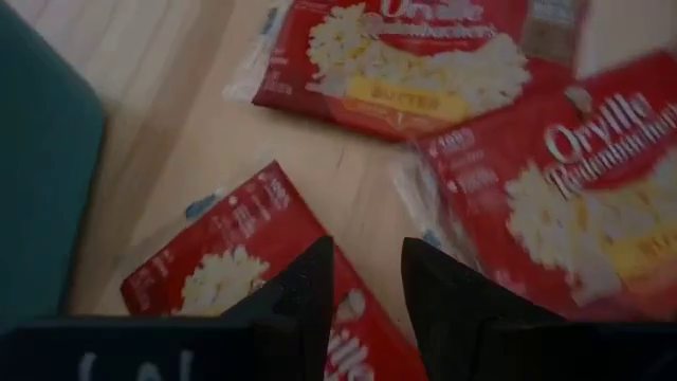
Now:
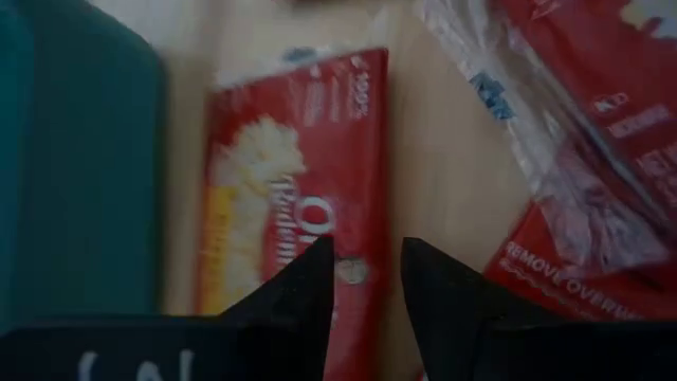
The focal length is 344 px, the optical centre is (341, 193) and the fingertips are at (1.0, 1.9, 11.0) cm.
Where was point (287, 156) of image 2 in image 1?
[246, 268]
